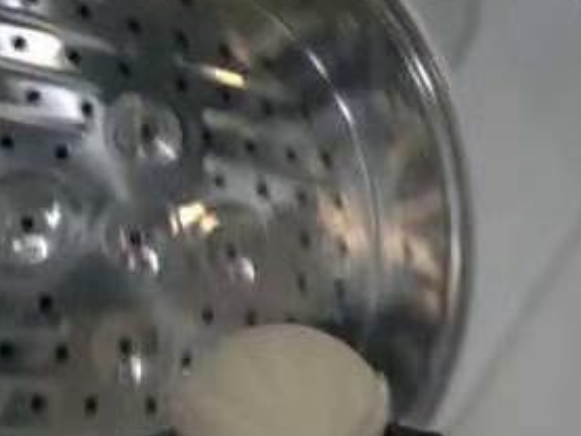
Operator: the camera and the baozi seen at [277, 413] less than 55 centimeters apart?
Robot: yes
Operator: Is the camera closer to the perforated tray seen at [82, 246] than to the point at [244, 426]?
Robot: no
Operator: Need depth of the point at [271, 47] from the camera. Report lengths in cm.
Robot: 39.0
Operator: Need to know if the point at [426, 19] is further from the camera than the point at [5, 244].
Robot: yes
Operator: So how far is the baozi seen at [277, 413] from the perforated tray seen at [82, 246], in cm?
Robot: 14.5
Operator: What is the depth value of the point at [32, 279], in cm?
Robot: 30.7
